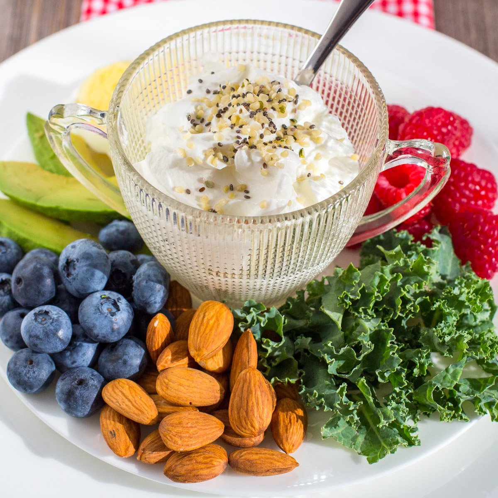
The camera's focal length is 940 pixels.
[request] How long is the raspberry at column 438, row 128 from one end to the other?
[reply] 27 mm.
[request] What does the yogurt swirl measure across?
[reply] 66 mm.
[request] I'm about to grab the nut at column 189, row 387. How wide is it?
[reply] 12 mm.
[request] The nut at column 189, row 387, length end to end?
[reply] 21 mm.
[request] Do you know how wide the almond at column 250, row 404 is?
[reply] 13 mm.
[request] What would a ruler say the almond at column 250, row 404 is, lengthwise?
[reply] 21 mm.
